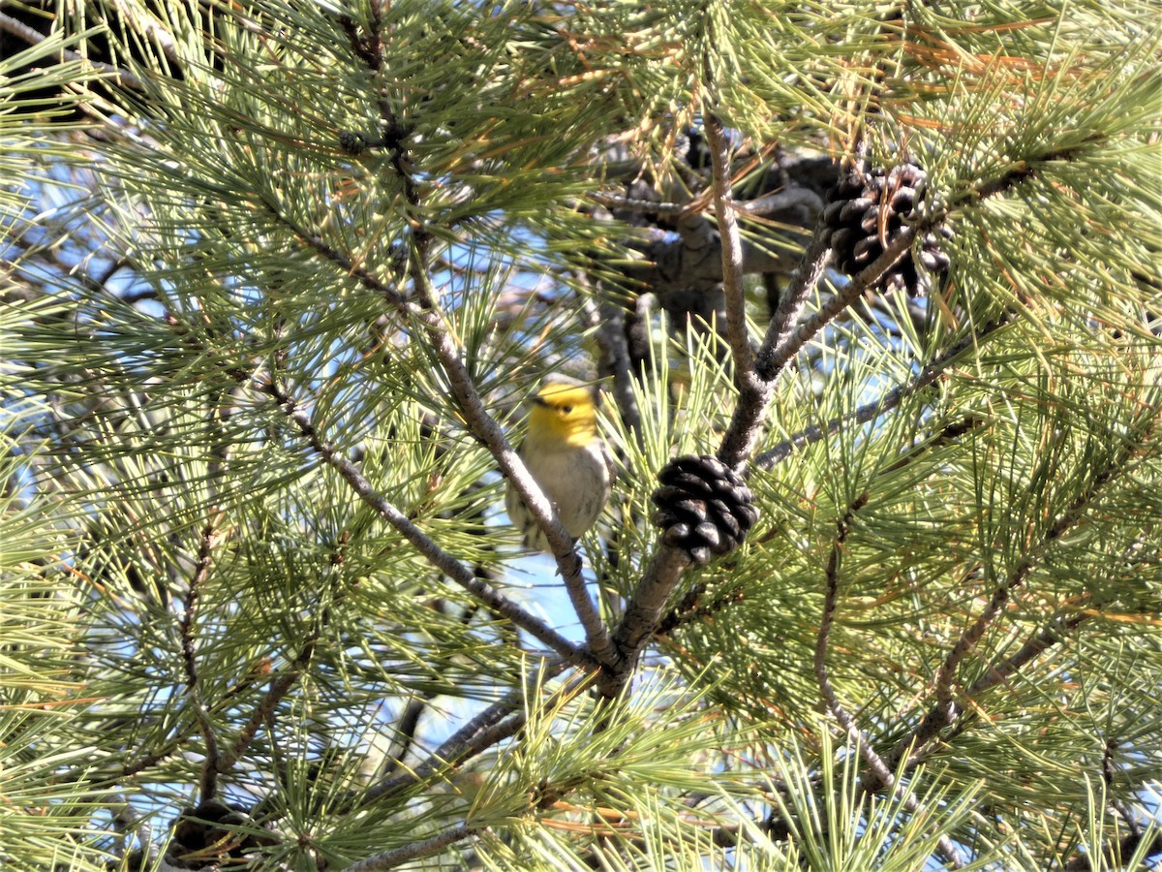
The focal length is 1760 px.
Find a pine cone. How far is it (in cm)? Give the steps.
Position in the image: (879, 225)
Edges: (844, 174), (929, 286)
Size in the image = sqrt((929 - 844)^2 + (286 - 174)^2) = 141 px
Actual size ≈ 6.8 cm
Depth = focal length * actual size / size in the image = 1760 * 6.8 / 141 = 84.9 cm
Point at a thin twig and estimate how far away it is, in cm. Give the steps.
Position in the image: (420, 539)
Edges: (256, 385), (595, 667)
Size in the image = sqrt((595 - 256)^2 + (667 - 385)^2) = 441 px
Actual size ≈ 23.2 cm
Depth = focal length * actual size / size in the image = 1760 * 23.2 / 441 = 92.6 cm
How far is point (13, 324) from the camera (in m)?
0.904
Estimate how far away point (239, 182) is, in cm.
84.1
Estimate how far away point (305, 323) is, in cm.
87.4
